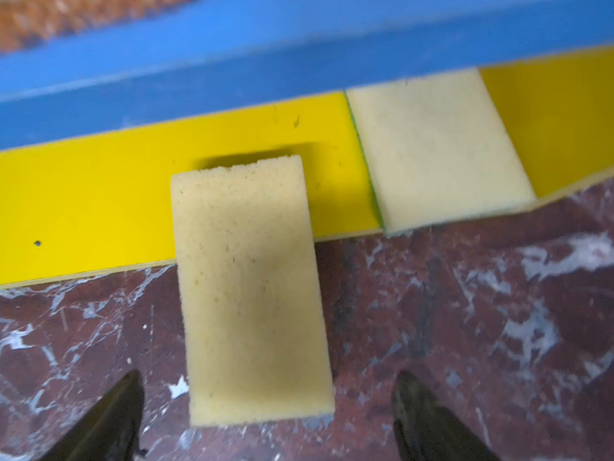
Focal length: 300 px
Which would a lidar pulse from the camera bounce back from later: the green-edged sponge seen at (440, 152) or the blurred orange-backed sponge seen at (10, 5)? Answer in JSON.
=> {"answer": "the green-edged sponge"}
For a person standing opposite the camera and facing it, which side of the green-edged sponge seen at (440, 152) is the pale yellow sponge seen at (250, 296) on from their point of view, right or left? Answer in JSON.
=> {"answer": "right"}
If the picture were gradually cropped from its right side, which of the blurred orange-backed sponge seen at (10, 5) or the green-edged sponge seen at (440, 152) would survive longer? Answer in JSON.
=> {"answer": "the blurred orange-backed sponge"}
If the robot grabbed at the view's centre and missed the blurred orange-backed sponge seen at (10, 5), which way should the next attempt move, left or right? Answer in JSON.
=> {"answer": "left"}
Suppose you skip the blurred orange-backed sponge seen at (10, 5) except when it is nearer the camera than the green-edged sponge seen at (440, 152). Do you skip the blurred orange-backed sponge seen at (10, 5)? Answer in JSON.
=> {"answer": "no"}
